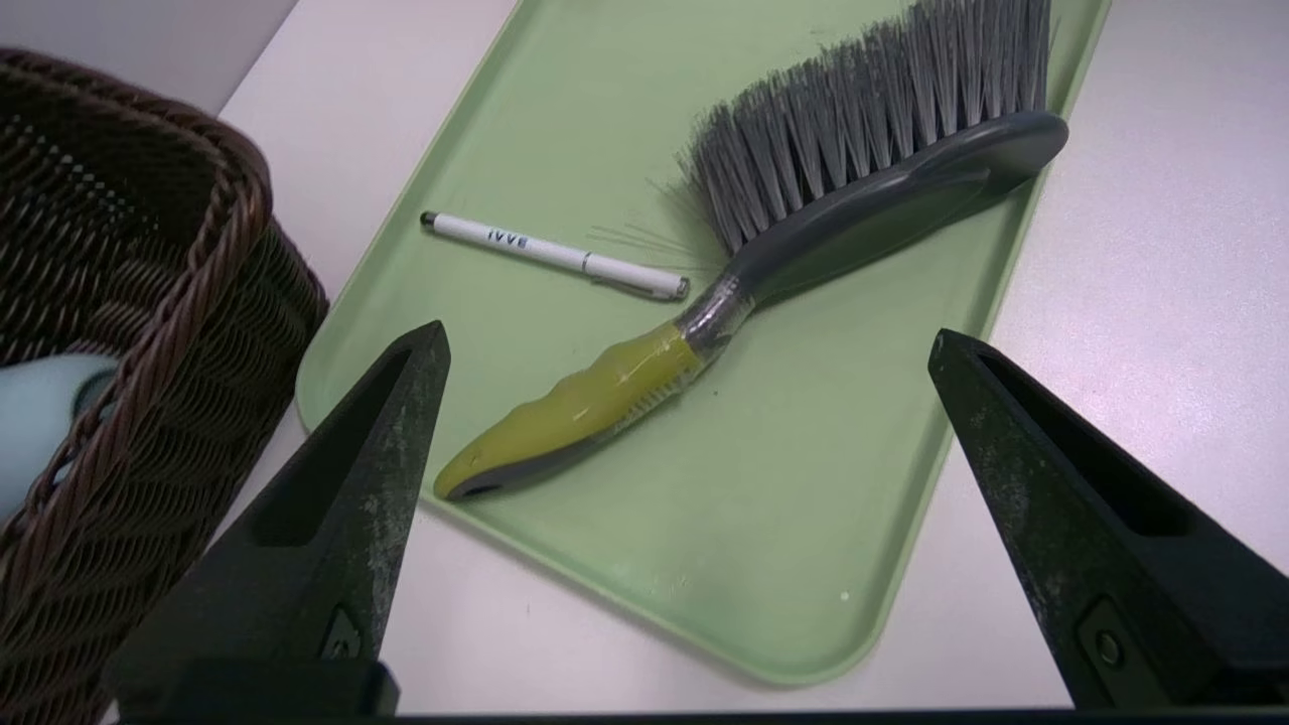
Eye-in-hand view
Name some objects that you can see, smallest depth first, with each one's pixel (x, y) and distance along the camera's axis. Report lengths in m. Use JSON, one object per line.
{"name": "gray and yellow brush", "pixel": [835, 162], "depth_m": 0.238}
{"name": "light blue bottle", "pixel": [41, 399], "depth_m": 0.242}
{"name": "green tray", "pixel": [766, 518], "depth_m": 0.242}
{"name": "white marker pen", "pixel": [655, 283], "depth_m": 0.275}
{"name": "brown wicker basket", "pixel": [137, 227], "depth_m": 0.341}

